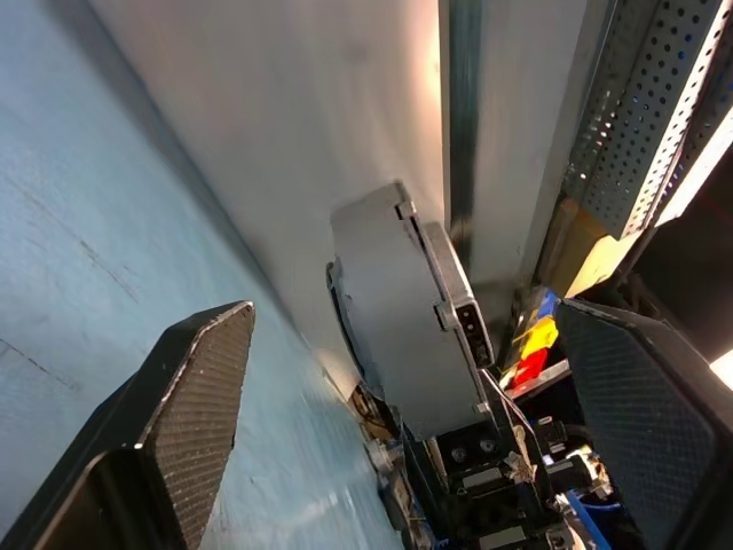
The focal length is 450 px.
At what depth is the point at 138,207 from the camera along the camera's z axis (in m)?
0.32

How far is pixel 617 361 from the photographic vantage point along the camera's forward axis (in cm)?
7.9

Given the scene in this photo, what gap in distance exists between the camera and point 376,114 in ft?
2.19

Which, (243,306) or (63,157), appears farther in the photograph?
(63,157)

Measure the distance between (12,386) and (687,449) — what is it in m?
0.17

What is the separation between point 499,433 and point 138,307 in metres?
0.20

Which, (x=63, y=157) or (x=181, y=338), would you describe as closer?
(x=181, y=338)

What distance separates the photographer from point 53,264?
185 millimetres

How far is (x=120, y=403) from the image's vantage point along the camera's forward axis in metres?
0.06

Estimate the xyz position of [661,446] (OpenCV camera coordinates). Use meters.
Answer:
(0.045, 0.025, 0.068)

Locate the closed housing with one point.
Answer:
(395, 298)

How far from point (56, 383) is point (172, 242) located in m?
0.22

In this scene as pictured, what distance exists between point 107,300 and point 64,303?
0.115ft

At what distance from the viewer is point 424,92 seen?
64.8 centimetres

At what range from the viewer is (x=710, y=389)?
6.3 cm

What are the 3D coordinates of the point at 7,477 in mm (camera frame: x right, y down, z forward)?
(-97, 53, 120)

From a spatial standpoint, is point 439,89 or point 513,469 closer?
point 513,469

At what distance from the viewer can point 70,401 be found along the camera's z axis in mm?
160
